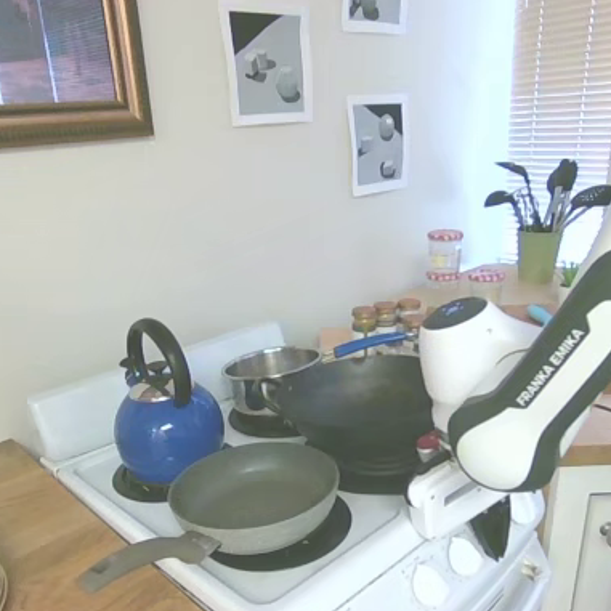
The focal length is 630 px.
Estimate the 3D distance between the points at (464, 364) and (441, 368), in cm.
2.3
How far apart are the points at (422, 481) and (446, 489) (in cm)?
2.8
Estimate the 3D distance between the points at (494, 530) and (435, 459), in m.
0.15
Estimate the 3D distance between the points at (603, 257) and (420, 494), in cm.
34.1
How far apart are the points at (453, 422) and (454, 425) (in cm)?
0.6
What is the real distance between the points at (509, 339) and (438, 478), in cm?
18.0
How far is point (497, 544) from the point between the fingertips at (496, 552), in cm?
2.8
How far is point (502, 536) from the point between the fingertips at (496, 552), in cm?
3.5
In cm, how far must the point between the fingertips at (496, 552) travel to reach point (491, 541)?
4.0
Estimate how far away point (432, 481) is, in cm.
69.4
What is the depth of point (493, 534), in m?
0.77
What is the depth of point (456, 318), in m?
0.62
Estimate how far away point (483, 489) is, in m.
0.72
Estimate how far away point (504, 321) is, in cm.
61.3
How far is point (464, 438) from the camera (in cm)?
55.5
